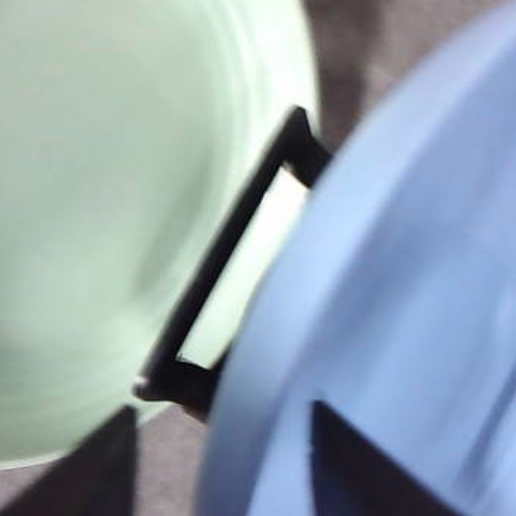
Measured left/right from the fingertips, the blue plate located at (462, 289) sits 6.3 cm to the right.
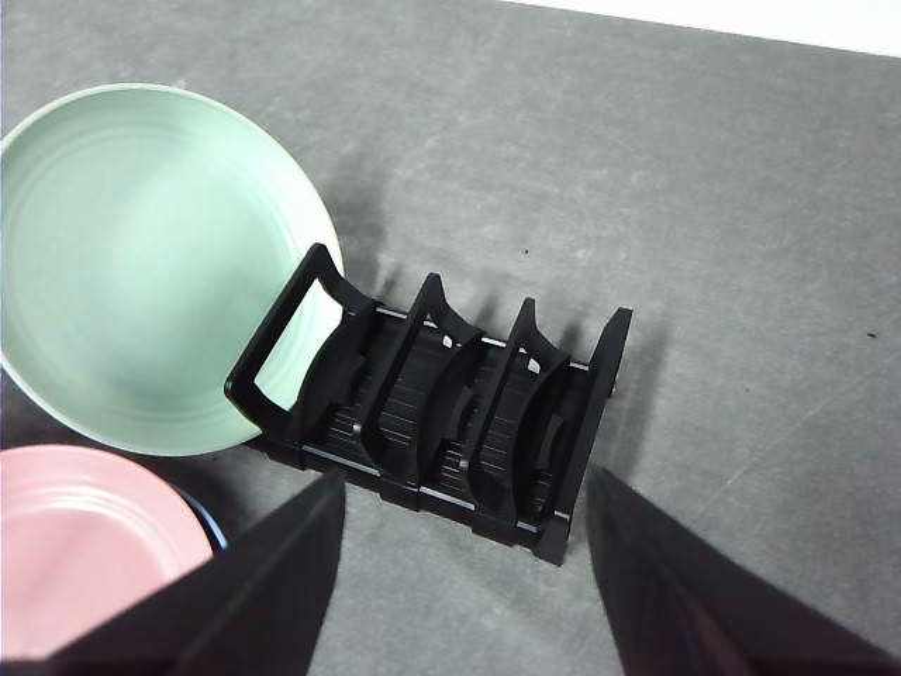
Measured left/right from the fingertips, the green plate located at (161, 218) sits 17.0 cm to the left.
